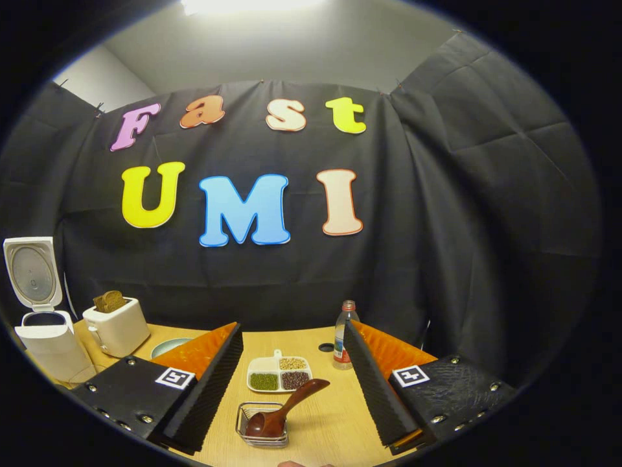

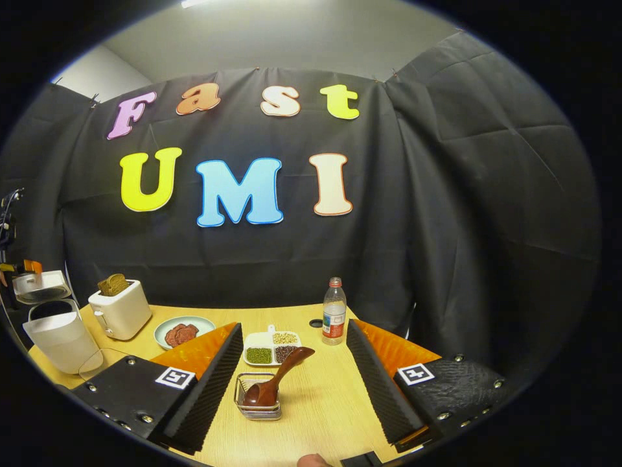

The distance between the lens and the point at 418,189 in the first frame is 80.8 cm.
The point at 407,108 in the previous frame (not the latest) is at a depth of 81.7 cm.
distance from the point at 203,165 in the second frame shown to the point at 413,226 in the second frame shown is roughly 94.3 cm
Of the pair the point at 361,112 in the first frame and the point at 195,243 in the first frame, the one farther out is the point at 361,112 in the first frame.
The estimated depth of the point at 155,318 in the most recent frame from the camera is 55.1 cm.
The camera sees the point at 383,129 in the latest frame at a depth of 89.8 cm.
